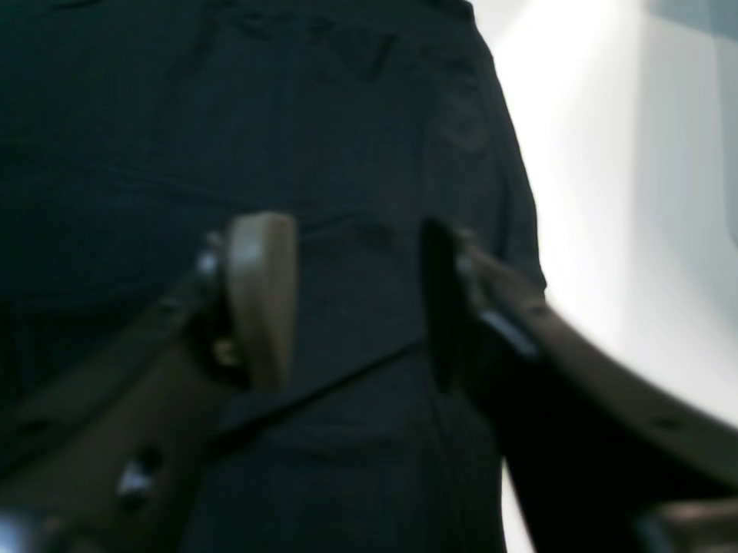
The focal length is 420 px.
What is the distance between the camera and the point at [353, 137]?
0.263 meters
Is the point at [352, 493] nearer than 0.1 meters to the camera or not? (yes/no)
No
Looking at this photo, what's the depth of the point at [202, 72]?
0.264 meters
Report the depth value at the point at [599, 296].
0.254 meters
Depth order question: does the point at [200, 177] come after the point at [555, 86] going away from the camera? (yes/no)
No
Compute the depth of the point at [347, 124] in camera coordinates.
0.266 meters
